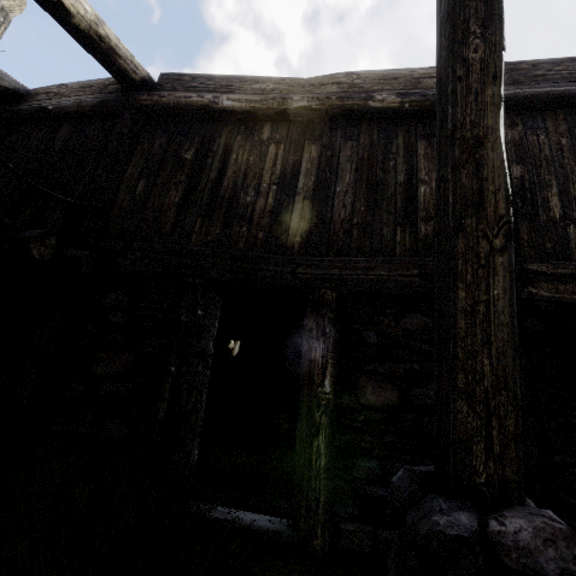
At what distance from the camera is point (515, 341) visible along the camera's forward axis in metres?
1.63

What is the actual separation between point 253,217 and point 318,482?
9.63ft

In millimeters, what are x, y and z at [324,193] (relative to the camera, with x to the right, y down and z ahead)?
(446, -1158, 4636)

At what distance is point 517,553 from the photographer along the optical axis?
137 centimetres

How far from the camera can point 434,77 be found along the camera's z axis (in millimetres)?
4966

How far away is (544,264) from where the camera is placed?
148 inches

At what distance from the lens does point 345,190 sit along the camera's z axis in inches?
181

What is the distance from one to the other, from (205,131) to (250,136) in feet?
2.19

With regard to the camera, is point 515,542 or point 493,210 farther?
point 493,210

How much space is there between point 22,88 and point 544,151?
7659 millimetres

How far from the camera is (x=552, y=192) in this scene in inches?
160

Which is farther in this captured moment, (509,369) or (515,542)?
(509,369)

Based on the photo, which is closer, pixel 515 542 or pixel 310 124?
pixel 515 542

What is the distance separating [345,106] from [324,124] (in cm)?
35

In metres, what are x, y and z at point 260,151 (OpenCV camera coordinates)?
(-0.36, -1.83, 5.07)

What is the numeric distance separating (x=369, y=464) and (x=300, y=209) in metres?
2.83

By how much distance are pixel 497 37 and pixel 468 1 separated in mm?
268

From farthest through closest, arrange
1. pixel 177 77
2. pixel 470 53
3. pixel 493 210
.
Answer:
pixel 177 77, pixel 470 53, pixel 493 210

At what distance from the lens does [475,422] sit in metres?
1.59

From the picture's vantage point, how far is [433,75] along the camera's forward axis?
498cm

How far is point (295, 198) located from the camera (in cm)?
469

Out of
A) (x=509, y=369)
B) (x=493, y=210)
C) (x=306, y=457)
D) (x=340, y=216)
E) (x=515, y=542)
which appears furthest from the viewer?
(x=340, y=216)

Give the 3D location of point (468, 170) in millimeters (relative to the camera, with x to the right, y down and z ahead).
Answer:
(862, -565, 1798)
